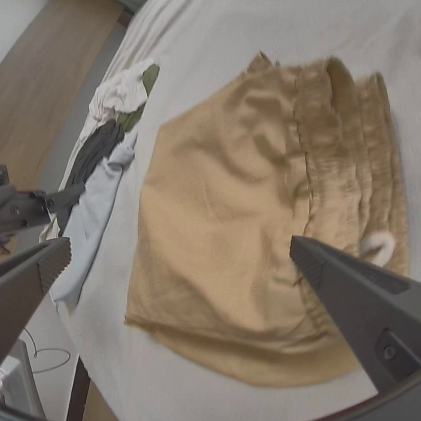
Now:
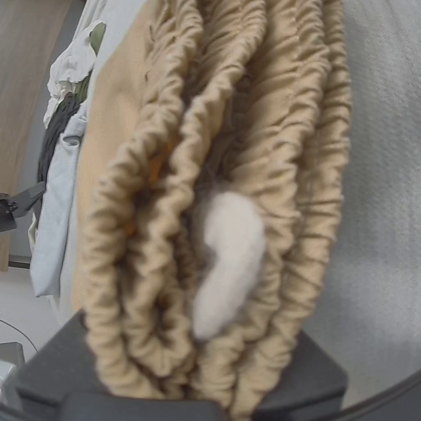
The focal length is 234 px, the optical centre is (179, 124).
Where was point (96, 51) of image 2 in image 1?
[148, 90]
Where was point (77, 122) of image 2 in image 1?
[123, 151]
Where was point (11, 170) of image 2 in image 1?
[31, 174]
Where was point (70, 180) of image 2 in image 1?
[108, 202]
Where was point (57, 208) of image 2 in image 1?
[88, 224]
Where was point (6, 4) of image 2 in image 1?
[52, 15]
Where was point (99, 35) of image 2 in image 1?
[152, 75]
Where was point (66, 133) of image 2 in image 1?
[111, 159]
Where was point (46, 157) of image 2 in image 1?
[83, 173]
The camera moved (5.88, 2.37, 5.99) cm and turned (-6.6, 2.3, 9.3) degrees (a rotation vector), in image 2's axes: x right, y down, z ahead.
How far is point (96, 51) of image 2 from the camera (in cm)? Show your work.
Match in image 1: (148, 90)
Lens distortion: too large to triangulate
Estimated depth: about 44.7 cm
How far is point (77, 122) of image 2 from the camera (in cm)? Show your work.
Match in image 1: (123, 151)
Lens distortion: too large to triangulate
Estimated depth: about 39.1 cm
